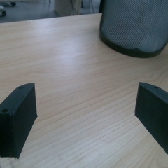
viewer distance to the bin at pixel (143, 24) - 34 cm
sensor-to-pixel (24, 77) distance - 28 cm
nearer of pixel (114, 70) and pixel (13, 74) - pixel (13, 74)
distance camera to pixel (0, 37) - 36 cm
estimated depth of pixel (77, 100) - 27 cm
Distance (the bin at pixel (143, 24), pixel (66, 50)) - 18 cm
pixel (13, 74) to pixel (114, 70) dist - 21 cm
